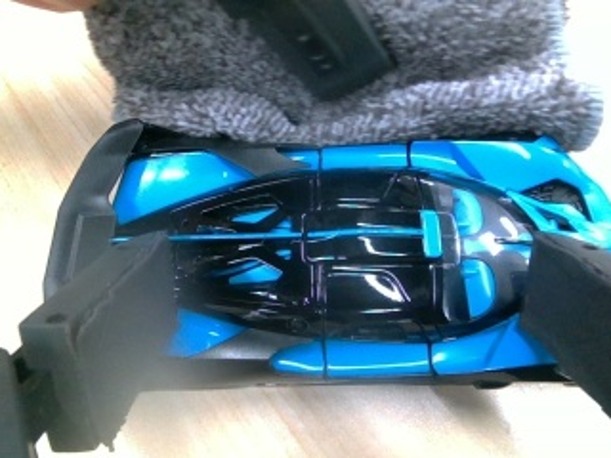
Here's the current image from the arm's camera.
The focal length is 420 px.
Q1. Give me the depth of the point at (518,373).
A1. Approximately 0.093 meters

Q2. For the point at (522,376) and the point at (69,62), which is farther from the camera?
A2. The point at (69,62)

Q3. Tell me how far it is between the point at (69,62) and the point at (350,121).
A3. Approximately 0.122 meters

Q4. Identify the one closer to the camera: the point at (449,333) or the point at (350,121).
A4. The point at (449,333)

Q5. Distance between the point at (262,69) and the point at (522,376) please
A5. Approximately 0.101 meters

